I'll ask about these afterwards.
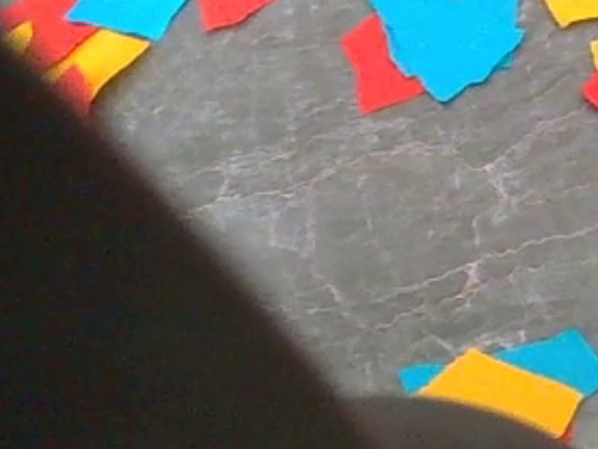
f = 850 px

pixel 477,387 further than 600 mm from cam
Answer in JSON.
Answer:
{"answer": false}
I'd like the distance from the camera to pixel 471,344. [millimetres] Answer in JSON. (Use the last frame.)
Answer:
{"answer_mm": 304}
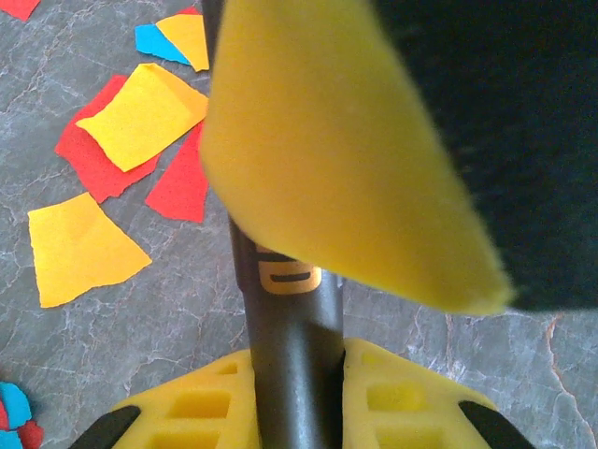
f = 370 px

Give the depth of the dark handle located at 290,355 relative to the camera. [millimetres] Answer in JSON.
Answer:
{"answer_mm": 67}
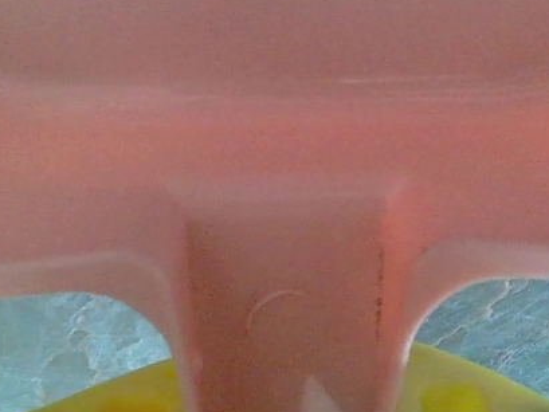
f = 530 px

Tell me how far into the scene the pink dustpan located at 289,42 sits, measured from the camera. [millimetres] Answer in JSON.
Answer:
{"answer_mm": 73}
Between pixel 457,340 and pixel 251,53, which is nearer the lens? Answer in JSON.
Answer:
{"answer": "pixel 251,53"}
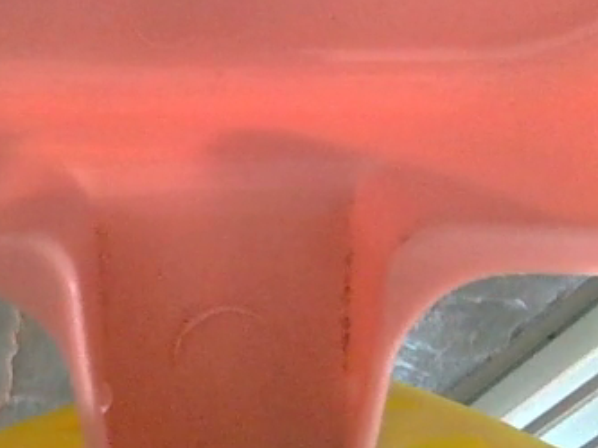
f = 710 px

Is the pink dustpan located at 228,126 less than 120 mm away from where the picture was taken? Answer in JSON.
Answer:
{"answer": true}
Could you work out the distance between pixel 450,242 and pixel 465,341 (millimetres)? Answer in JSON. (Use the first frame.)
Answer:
{"answer_mm": 41}
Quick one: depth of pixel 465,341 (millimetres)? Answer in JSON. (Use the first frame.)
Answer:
{"answer_mm": 305}
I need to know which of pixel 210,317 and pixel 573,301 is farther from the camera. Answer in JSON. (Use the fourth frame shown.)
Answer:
{"answer": "pixel 573,301"}
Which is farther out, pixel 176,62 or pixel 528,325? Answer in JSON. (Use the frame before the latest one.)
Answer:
{"answer": "pixel 528,325"}
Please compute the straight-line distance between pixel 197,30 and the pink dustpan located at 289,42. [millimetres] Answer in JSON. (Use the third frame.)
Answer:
{"answer_mm": 13}
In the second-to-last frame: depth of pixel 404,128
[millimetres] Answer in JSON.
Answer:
{"answer_mm": 68}
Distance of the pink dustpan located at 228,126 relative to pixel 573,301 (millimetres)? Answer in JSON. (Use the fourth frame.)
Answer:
{"answer_mm": 144}
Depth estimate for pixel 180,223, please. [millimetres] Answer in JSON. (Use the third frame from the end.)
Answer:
{"answer_mm": 197}
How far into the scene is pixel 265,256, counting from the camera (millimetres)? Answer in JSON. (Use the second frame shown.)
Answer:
{"answer_mm": 64}
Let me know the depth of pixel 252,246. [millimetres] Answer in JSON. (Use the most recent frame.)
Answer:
{"answer_mm": 63}
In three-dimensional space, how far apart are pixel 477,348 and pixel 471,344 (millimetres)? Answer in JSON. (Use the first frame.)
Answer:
{"answer_mm": 3}
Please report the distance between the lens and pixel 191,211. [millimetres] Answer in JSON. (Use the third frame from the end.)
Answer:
{"answer_mm": 200}
